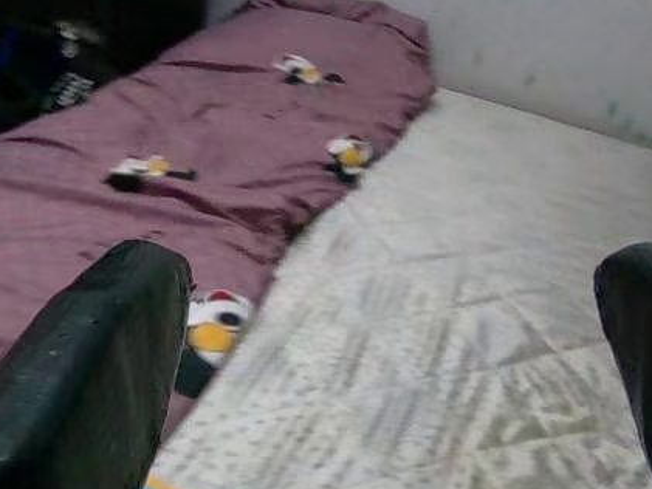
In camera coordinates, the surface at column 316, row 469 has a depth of 523 millimeters.
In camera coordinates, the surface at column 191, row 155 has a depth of 883 millimeters.
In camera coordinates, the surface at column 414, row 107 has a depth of 1179 millimeters.
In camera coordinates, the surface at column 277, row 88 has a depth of 1119 millimeters.
